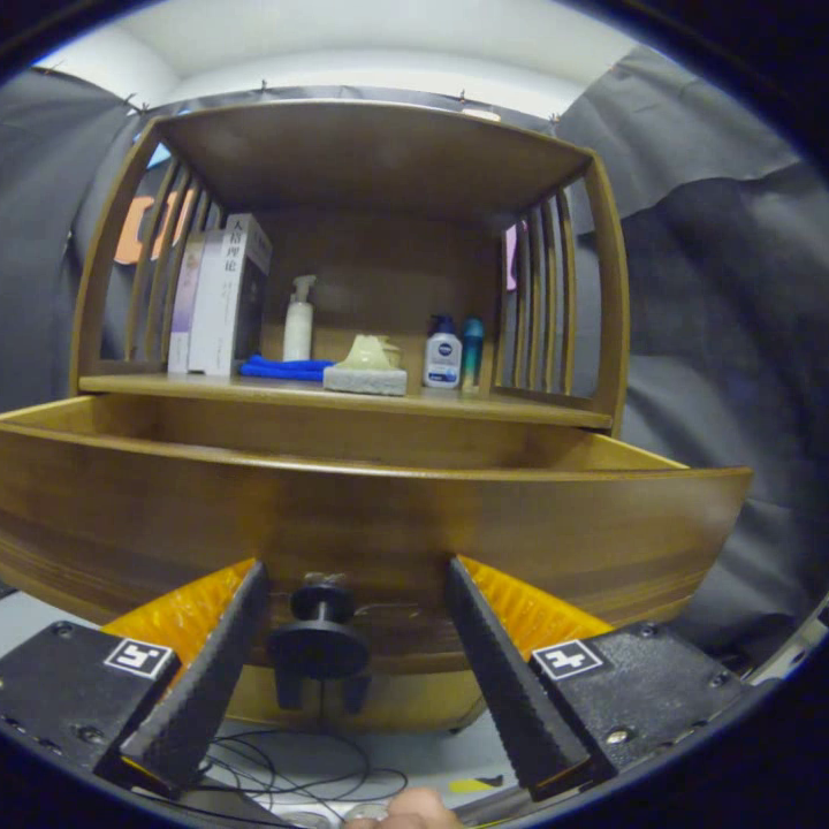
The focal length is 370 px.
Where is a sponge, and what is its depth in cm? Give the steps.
Position in the image: (366, 381)
Endpoints: (322, 379), (405, 382)
Size in the image = √((405 − 322)² + (382 − 379)²) = 83 px
Actual size ≈ 7.1 cm
Depth = focal length × actual size / size in the image = 370 × 7.1 / 83 = 31.7 cm
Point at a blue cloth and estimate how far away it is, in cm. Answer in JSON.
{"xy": [299, 370], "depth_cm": 49.8}
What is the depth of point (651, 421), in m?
0.75
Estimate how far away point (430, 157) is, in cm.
38.6
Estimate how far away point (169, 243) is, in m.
0.42
